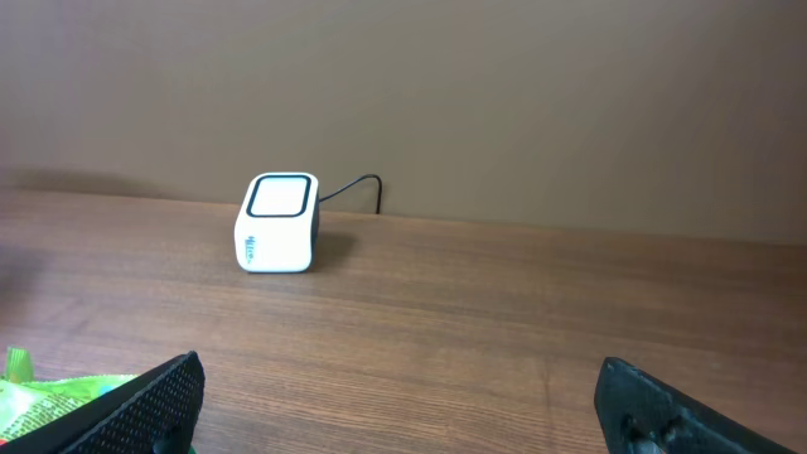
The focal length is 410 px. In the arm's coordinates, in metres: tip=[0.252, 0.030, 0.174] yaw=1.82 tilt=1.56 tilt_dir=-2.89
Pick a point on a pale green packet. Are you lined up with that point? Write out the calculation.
Pale green packet: pixel (34, 401)
Spot straight below the gripper: below the picture
Gap right in the picture ≈ -0.236 m
Gap up in the picture ≈ 0.118 m
Picture right, in the arm's axes = (cos(yaw), sin(yaw)) = (cos(1.82), sin(1.82)) = (-0.247, 0.969)
Picture up, in the arm's axes = (-sin(yaw), cos(yaw)) = (-0.969, -0.247)
Move = gap right × picture right + gap up × picture up = -0.236 × (-0.247, 0.969) + 0.118 × (-0.969, -0.247) = (-0.056, -0.258) m
Target = tip + move = (0.252, 0.030) + (-0.056, -0.258) = (0.196, -0.228) m
Distance to move = √((-0.056)² + (-0.258)²) = 0.264 m
Lined up (within 0.02 m)? 0.264 ≥ 0.02, so no
